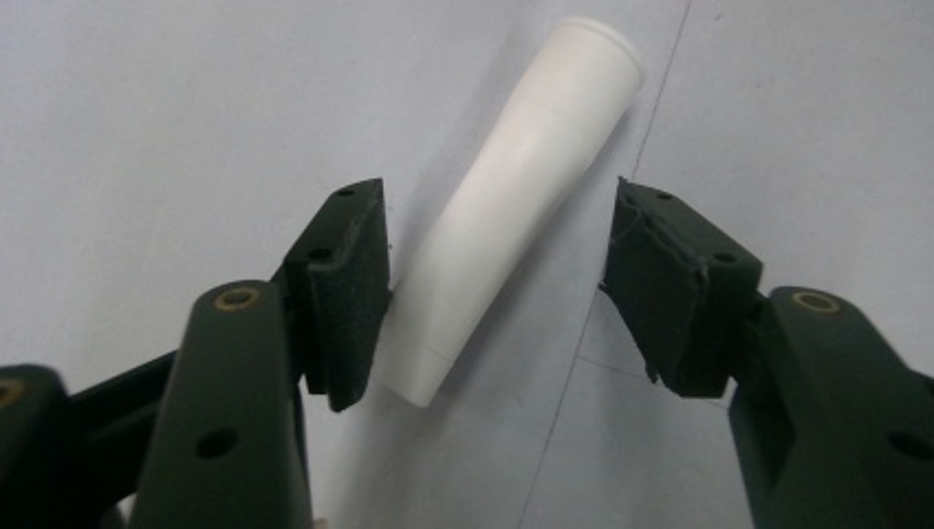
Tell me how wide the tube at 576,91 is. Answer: Just about 19 millimetres.
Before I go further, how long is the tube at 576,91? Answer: That's around 88 millimetres.
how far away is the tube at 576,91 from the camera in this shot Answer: It's roughly 99 millimetres from the lens.
